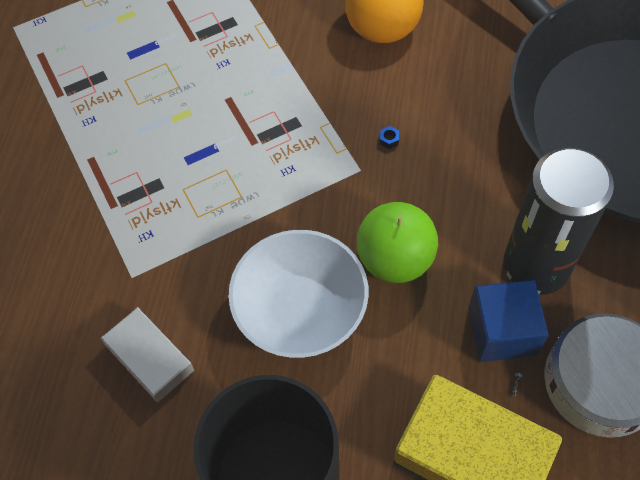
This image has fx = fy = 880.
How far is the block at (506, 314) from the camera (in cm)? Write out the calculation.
Actual size ≈ 5.6 cm
Edges: (503, 283), (512, 357)
Size in pixels = √((512 - 503)² + (357 - 283)²) = 75 px
Depth = focal length × actual size / size in pixels = 880 × 5.6 / 75 = 65.7 cm
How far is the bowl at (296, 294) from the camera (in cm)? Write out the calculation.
Actual size ≈ 10.4 cm
Edges: (229, 294), (367, 294)
Size in pixels = 367 - 229 = 138 px
Depth = focal length × actual size / size in pixels = 880 × 10.4 / 138 = 66.3 cm
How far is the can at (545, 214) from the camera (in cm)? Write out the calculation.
Actual size ≈ 5.1 cm
Edges: (522, 203), (589, 236)
Size in pixels = √((589 - 522)² + (236 - 203)²) = 75 px
Depth = focal length × actual size / size in pixels = 880 × 5.1 / 75 = 59.8 cm
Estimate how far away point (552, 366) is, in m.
0.628
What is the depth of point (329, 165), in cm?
74.9
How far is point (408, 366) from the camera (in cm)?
66.4
